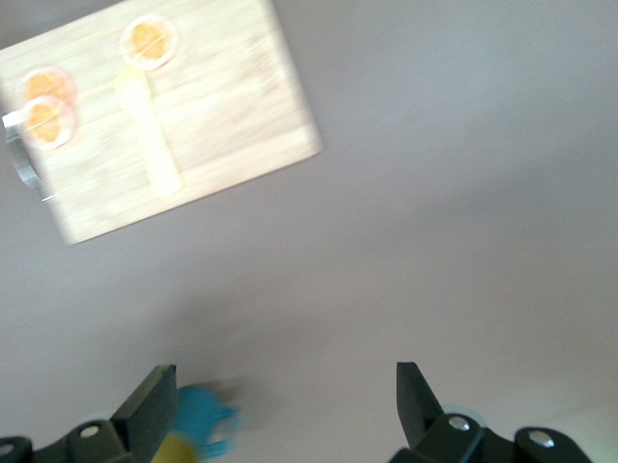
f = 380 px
How far is pixel (492, 325) from me, looking through this camera?
A: 20 in
B: 30 in

A

Give the depth of pixel (210, 407) relative to the camera.
A: 13 in
B: 19 in

B

How far would I have to move to get from pixel (486, 37) to pixel (210, 407) in a straight line?
A: 23 in
B: 40 in

A

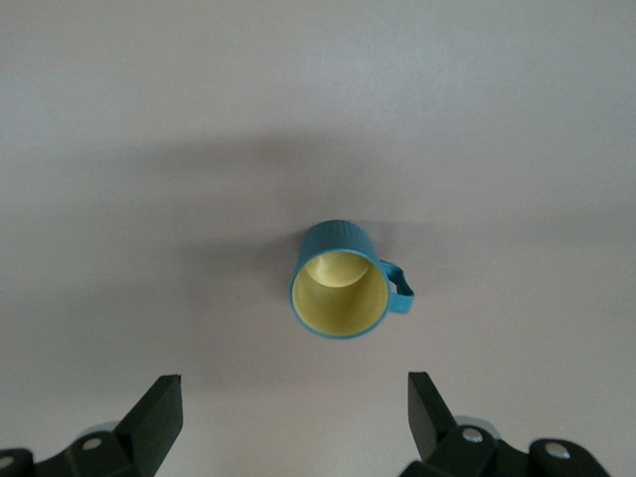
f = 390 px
How far is pixel (580, 344) from me, looking through this camera?
A: 17 in
B: 10 in

A

Give the depth of pixel (80, 177) relative to the camera.
A: 15 in
B: 7 in

A

How far would I have to move to get from pixel (16, 257) to pixel (80, 177) in a straight line?
A: 8 in
B: 3 in
C: 12 in
D: 5 in

D

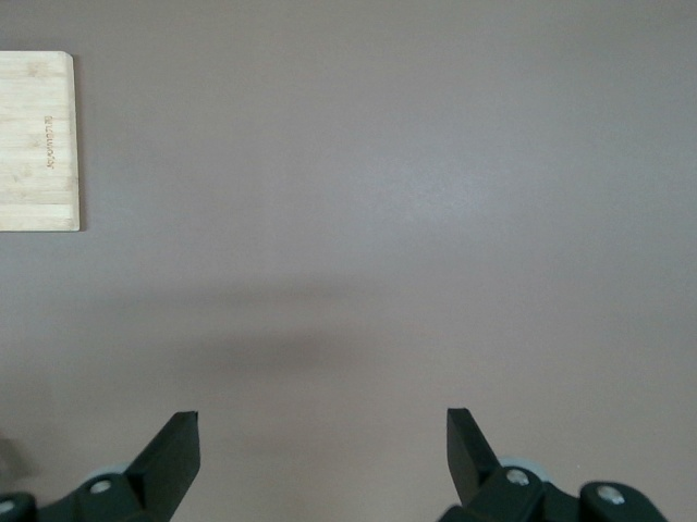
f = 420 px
How far is pixel (142, 423) from me, looking through this camera?
A: 23 in
B: 6 in
C: 12 in
D: 3 in

A

Give the depth of pixel (500, 498) relative to the camera.
A: 2 in
B: 4 in

B

How far would I have to move to get from pixel (276, 452) to pixel (429, 474) in a straight line?
A: 16 in
B: 9 in
C: 29 in

B

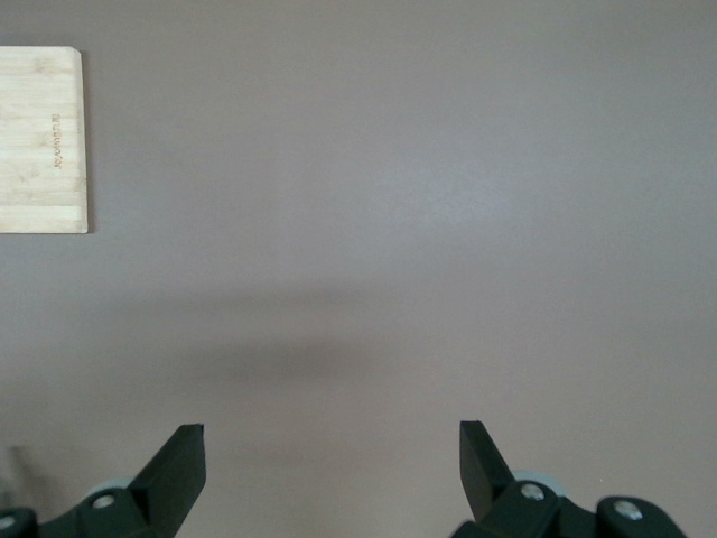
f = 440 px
How far is pixel (602, 423) from me, looking through this camera?
A: 8 in
B: 23 in
C: 14 in
D: 38 in

B

Give the depth of pixel (54, 107) relative to the camera.
A: 38 in
B: 22 in

B

How far would I have to move to get from pixel (492, 215) to pixel (208, 124) in a straight line?
A: 15 in
B: 26 in

A

